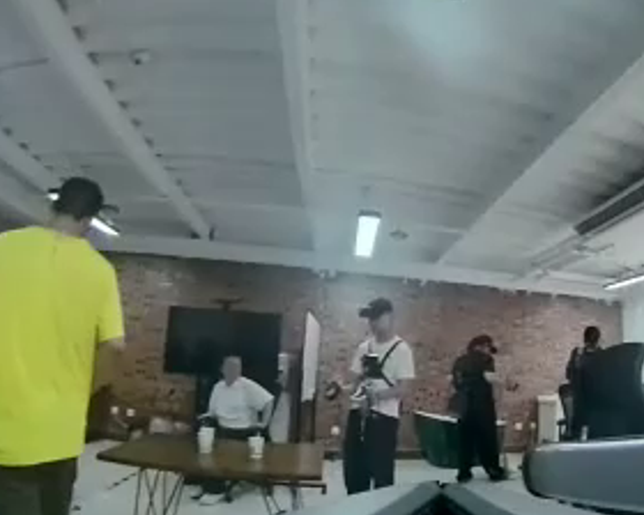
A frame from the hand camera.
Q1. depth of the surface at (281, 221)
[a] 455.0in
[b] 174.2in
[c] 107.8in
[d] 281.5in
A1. [b]

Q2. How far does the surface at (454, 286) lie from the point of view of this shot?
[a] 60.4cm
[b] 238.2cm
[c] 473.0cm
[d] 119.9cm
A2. [c]

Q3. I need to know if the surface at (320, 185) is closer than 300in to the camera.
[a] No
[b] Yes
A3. [b]

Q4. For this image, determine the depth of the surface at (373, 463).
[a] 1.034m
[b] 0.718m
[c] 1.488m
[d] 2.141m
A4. [d]

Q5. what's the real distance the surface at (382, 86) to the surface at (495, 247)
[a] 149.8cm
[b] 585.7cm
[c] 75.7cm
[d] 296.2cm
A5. [d]

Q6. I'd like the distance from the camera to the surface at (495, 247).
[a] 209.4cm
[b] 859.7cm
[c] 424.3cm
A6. [c]

